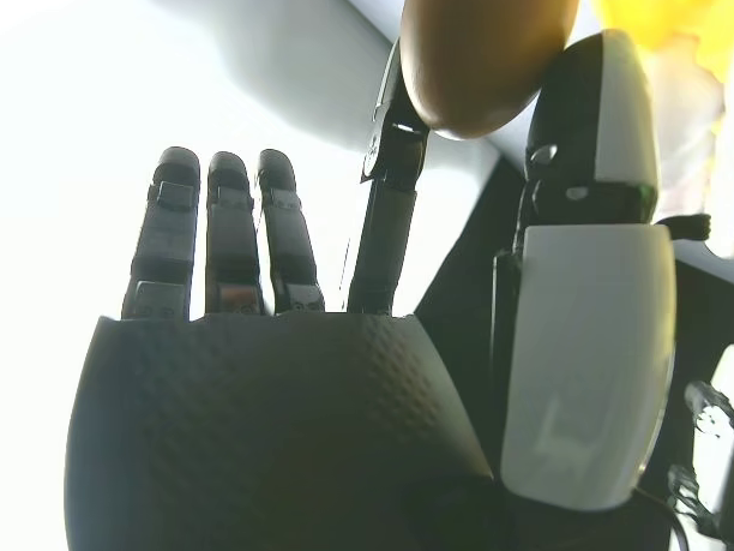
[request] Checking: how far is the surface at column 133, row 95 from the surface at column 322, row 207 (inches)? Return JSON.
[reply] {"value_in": 7}
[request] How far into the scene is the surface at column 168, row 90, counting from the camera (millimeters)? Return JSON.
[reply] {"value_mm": 276}
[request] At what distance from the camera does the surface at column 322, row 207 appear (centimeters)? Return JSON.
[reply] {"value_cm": 39}
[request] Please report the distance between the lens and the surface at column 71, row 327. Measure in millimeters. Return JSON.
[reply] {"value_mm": 306}
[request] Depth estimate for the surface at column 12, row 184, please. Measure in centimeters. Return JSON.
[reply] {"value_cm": 25}
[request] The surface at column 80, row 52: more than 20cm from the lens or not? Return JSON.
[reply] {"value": true}
